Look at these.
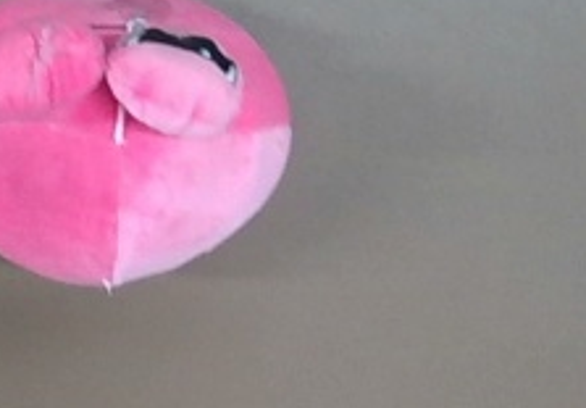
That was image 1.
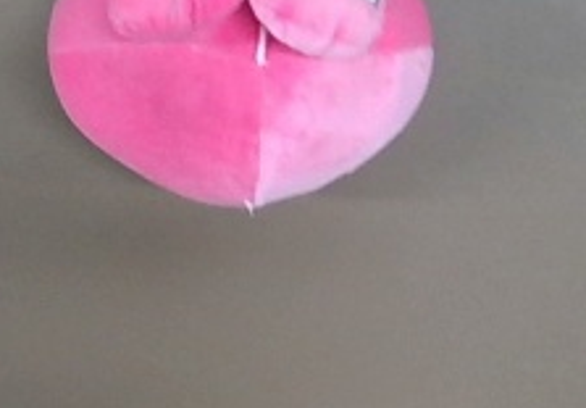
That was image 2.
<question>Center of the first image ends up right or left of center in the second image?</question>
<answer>Right</answer>
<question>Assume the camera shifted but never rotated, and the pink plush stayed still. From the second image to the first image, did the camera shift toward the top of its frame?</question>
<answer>Yes</answer>
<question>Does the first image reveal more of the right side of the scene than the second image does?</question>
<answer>Yes</answer>
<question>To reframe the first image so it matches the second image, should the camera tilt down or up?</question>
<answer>Down</answer>
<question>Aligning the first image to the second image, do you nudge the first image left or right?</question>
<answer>Right</answer>
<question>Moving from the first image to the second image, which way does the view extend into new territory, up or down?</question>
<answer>Down</answer>
